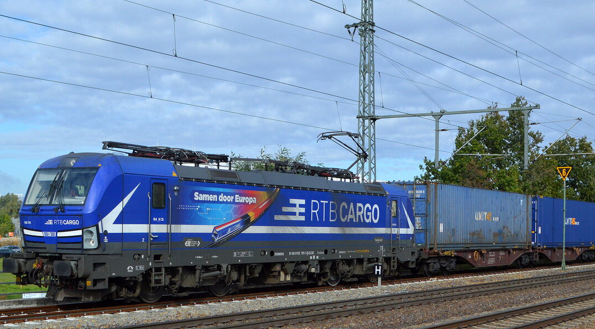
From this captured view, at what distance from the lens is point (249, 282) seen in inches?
741

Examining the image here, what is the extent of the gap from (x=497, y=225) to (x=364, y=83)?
33.5 ft

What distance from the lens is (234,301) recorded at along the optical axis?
1532 centimetres

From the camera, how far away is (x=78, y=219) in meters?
13.2

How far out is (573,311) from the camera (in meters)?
14.9

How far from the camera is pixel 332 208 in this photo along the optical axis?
19.6m

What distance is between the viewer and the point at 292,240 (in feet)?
60.0

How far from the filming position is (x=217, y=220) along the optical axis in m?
16.0

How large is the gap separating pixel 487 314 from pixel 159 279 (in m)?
7.77

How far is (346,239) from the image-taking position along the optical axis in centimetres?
2021

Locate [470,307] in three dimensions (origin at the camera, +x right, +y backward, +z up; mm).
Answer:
(4509, -15432, -3734)

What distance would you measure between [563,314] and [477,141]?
41.5 m

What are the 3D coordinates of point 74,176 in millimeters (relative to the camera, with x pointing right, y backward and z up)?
(-5245, -13865, -280)

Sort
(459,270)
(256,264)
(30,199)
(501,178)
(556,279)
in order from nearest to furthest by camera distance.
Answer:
(30,199), (256,264), (556,279), (459,270), (501,178)

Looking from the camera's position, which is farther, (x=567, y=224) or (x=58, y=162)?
(x=567, y=224)

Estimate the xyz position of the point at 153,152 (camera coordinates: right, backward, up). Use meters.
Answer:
(-3.77, -15.46, 0.31)

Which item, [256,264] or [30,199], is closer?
[30,199]

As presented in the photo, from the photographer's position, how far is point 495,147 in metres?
61.8

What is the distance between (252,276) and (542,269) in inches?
718

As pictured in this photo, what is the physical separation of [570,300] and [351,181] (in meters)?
8.22

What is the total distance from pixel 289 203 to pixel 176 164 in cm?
412

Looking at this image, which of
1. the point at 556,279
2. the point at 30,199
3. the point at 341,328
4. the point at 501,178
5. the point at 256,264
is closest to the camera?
the point at 341,328

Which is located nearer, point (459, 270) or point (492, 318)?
point (492, 318)
